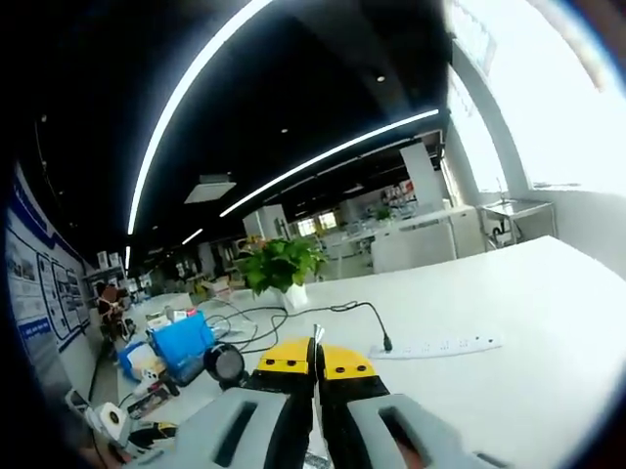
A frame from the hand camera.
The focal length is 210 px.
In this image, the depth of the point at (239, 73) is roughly 1.47 meters.
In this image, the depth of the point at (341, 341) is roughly 0.50 meters.
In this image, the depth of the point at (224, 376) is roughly 0.32 meters.
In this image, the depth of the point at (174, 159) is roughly 2.39 meters.
